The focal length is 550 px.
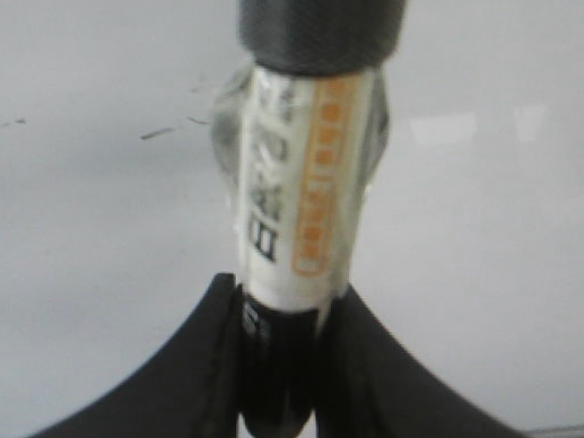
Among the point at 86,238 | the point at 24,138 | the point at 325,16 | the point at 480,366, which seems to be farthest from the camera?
the point at 480,366

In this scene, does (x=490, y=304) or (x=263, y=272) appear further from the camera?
(x=490, y=304)

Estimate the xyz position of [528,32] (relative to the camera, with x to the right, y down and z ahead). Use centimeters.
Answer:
(6.8, -5.4, 16.0)

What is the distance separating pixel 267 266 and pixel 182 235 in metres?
0.131

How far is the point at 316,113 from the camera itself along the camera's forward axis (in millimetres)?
70

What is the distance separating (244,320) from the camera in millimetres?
103

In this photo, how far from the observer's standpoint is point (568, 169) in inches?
7.83

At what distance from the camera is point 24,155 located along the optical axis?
0.184 metres

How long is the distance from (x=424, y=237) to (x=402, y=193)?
0.027 meters

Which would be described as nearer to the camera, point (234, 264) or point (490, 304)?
point (234, 264)

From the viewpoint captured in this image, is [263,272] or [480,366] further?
[480,366]

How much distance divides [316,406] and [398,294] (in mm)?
144

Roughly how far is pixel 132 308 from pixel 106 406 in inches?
7.18

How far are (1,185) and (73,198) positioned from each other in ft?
0.079

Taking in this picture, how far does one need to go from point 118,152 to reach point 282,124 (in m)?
0.127

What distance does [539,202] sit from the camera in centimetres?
21.0

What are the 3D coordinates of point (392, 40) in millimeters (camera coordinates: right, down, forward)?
(13, -22, 68)

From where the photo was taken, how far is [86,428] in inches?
2.49

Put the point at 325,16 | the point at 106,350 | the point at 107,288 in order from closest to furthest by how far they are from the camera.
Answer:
the point at 325,16
the point at 107,288
the point at 106,350

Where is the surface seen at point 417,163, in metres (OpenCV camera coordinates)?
(0.044, -0.020, 0.194)

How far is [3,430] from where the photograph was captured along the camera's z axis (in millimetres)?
318

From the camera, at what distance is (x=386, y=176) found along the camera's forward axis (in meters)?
0.198

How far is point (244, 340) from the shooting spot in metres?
0.103
